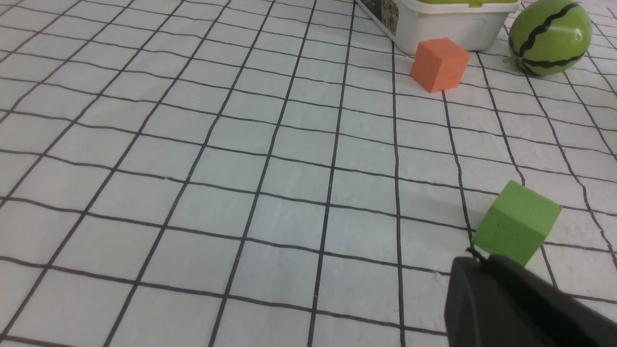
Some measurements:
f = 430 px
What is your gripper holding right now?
I can't see my gripper holding anything, though only part of it is in view, near the green block.

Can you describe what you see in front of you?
I see a white surface with a grid of dark lines, with an orange block and a green block resting on it. At the far side there is a white container with something green in it, and a round green striped object that looks like a small watermelon beside it. Part of a dark gripper shows in the lower right corner.

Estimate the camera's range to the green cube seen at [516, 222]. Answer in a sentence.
Seen from the camera, the green cube seen at [516, 222] lies at a depth of 26 cm.

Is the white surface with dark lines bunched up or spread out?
Spread out flat

